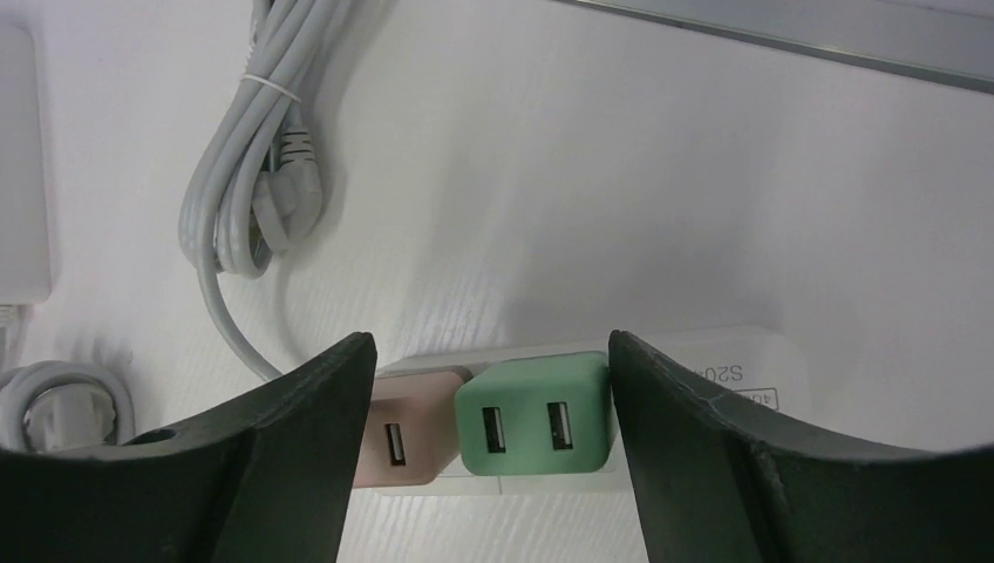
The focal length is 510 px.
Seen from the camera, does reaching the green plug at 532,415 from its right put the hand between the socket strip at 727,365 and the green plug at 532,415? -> yes
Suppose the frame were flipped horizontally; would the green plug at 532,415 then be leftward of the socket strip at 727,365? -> no
